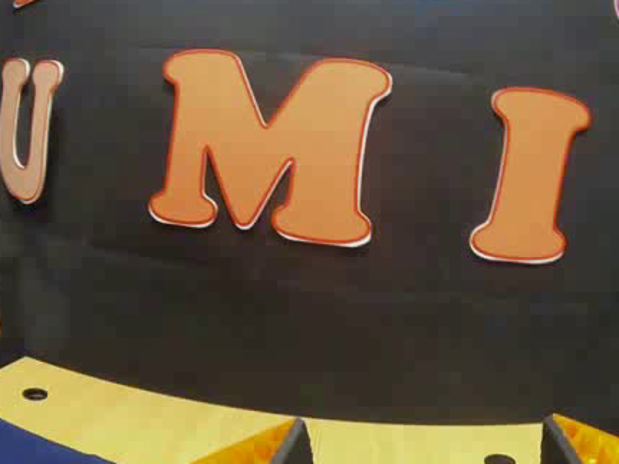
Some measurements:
Find the distance between the black cloth wall seen at [415, 299] and the camera. In inches, please. 29.0 inches.
Find the distance between the spot at pixel [588, 336] and the camera. In inches, please. 28.8 inches.
Find the distance between the spot at pixel [487, 65] and the camera. In inches, please. 26.2 inches.
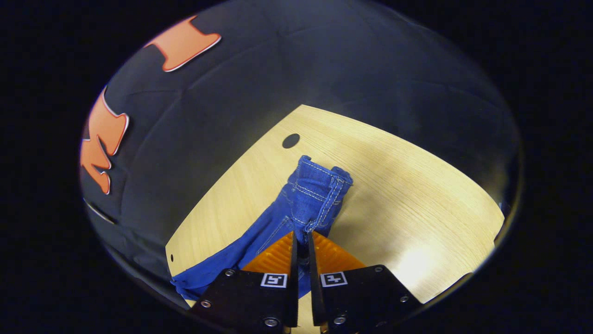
Find the distance between the spot at pixel [300, 86] and the camera. In inches, please. 18.4 inches.
Find the distance between the spot at pixel [322, 97] and the camera. In inches, please. 21.1 inches.
Find the distance between the spot at pixel [227, 131] and the camera. In inches, please. 16.8 inches.
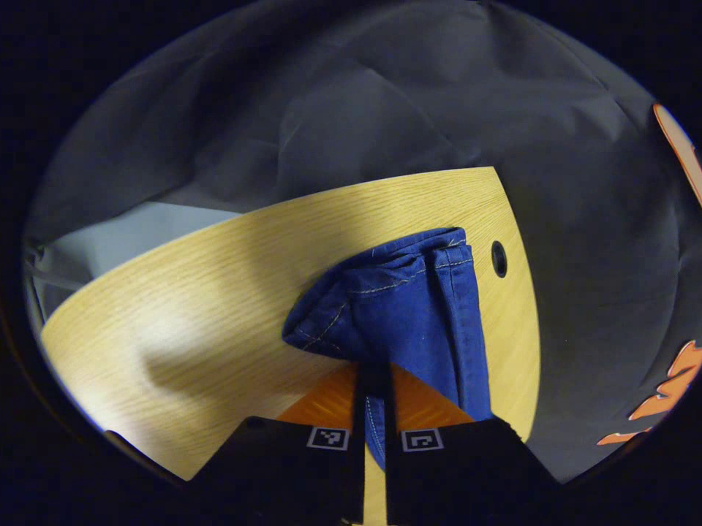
Find the distance between the blue denim jeans seen at [406, 306] and the camera. In inches, please. 5.9 inches.
Find the distance between the spot at pixel [336, 311] and the camera. In inches, please. 5.2 inches.
Find the distance between the spot at pixel [349, 311] and the camera. In inches, please. 5.3 inches.
